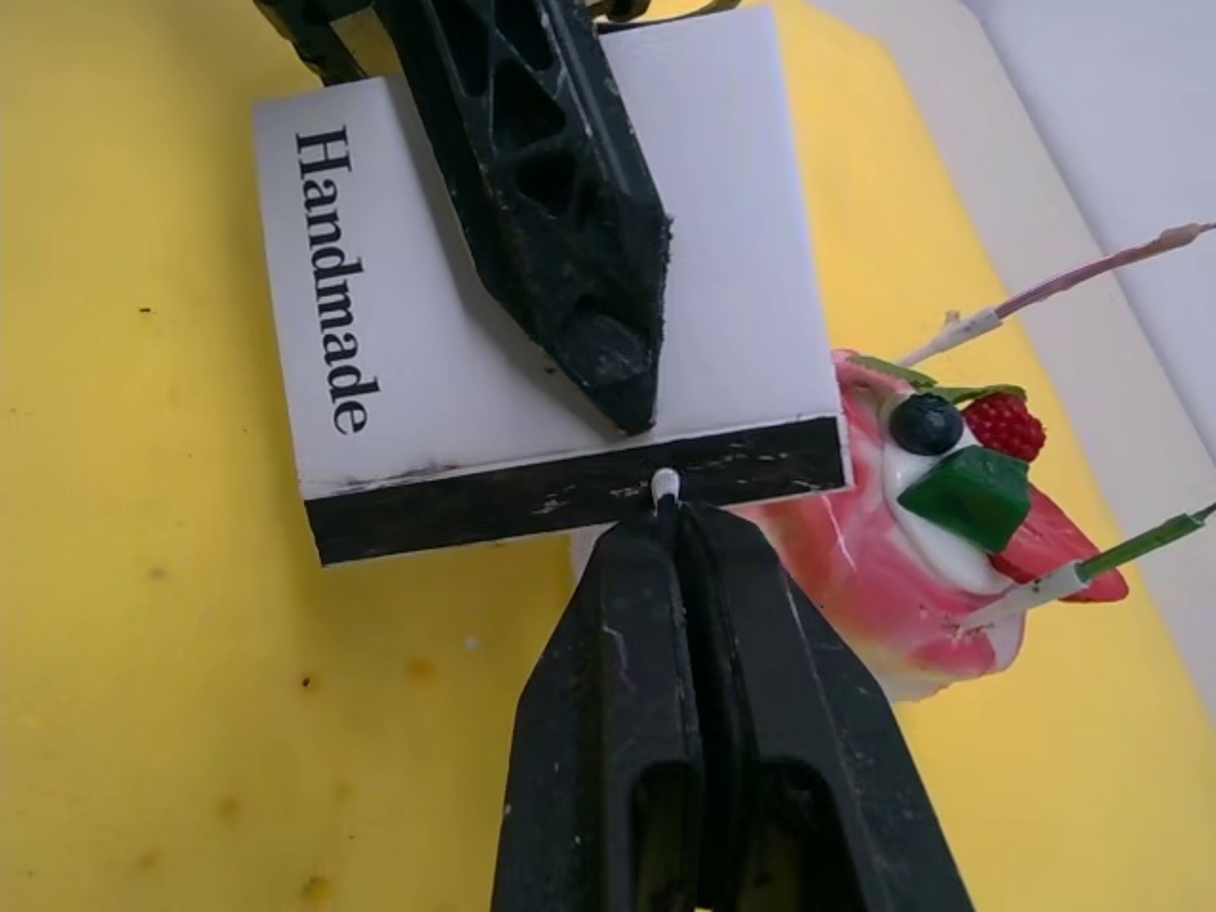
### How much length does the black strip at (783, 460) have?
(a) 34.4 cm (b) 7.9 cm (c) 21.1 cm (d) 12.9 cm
b

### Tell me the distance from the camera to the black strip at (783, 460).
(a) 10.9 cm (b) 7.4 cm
a

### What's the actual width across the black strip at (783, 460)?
1.0 cm

